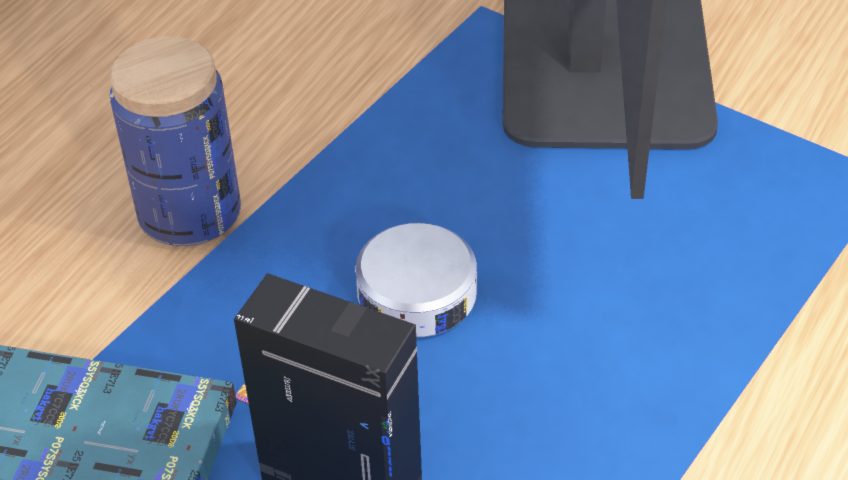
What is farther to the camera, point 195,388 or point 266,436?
point 195,388

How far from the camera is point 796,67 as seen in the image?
123.4cm

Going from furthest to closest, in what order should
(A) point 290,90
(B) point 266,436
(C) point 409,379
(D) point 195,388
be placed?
(A) point 290,90 → (D) point 195,388 → (B) point 266,436 → (C) point 409,379

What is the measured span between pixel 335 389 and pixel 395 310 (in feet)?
0.588

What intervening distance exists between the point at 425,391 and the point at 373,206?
0.182m

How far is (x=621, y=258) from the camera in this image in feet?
3.571

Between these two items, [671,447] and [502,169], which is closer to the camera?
[671,447]

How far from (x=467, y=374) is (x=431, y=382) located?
0.084 ft

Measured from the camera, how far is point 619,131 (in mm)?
1169

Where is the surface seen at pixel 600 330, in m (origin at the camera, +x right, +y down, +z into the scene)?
(0.123, 0.063, 1.041)

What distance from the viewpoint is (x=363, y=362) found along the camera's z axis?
2.682 ft

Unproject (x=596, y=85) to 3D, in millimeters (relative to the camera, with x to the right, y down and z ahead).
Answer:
(140, -125, 1208)

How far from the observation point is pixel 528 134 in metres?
1.169

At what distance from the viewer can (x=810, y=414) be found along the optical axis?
3.242 ft

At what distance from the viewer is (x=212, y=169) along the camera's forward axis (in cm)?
106.1

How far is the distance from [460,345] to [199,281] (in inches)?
7.84

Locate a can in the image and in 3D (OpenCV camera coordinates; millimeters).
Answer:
[418,276], at (-4, 25, 1033)

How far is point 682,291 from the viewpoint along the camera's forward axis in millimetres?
1065
